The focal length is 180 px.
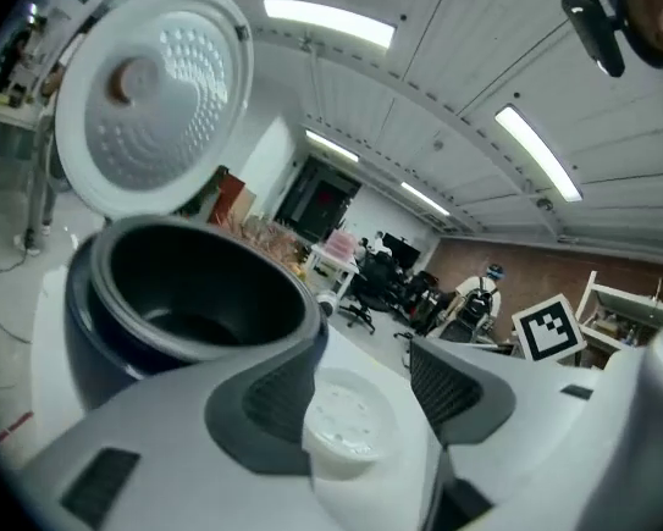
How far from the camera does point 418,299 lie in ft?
11.20

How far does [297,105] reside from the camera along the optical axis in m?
2.87

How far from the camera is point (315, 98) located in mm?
2467

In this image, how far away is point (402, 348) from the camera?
2.48m

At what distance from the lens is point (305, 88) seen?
2.30 m

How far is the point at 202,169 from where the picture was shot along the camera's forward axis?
0.24 metres

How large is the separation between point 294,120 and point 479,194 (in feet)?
12.84

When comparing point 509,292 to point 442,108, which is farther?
point 509,292

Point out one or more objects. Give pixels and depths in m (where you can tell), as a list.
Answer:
- cooker (198,302)
- tray (348,418): 0.313 m

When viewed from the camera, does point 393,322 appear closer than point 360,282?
No

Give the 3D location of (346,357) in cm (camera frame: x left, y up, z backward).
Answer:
(-3.8, -27.3, -52.2)

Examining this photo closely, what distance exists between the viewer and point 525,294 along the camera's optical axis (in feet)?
6.27

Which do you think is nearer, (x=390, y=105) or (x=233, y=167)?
(x=390, y=105)

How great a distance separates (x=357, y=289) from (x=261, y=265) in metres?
2.31

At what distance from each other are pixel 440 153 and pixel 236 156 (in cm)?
339.3

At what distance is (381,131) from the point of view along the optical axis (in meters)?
2.52

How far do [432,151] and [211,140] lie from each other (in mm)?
3118

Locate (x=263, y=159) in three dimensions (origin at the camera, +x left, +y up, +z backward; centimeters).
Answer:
(137.0, 200.6, -317.8)
